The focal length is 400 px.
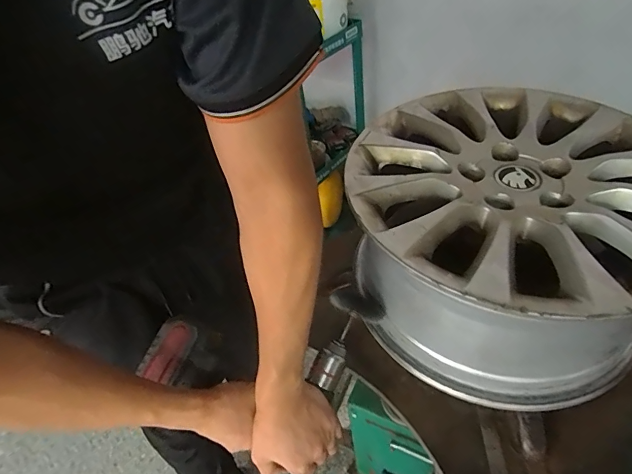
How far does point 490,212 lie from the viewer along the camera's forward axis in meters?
0.451

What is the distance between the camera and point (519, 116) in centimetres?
59.0

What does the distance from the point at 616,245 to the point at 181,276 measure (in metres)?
0.561

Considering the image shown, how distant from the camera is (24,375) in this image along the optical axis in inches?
14.93

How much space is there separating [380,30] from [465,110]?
3.009 ft

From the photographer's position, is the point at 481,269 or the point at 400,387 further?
the point at 400,387

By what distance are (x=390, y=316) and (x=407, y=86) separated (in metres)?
1.107

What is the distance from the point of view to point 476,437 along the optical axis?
49.0 cm

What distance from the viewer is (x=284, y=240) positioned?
0.369m

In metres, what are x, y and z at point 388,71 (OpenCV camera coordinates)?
(0.265, -0.596, 1.417)

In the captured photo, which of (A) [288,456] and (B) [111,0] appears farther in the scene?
(A) [288,456]

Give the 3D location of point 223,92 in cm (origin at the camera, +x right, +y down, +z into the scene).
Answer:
(-6.2, -9.9, 27.8)

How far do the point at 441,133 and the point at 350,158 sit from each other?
0.148 metres

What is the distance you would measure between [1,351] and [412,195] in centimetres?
44.1

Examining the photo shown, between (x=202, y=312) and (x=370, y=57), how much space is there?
3.854ft

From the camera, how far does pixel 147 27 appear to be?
0.782 ft

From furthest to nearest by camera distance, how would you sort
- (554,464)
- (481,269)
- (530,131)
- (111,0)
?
1. (530,131)
2. (554,464)
3. (481,269)
4. (111,0)

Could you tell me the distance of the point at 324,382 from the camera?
51.4 centimetres

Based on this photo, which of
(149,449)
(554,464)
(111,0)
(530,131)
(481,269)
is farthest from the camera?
(149,449)

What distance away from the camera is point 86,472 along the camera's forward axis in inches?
49.19

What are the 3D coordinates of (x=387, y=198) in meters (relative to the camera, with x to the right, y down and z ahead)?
(0.090, -0.048, 0.490)

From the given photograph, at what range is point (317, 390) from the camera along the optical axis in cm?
50.1

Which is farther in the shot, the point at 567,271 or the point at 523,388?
the point at 523,388
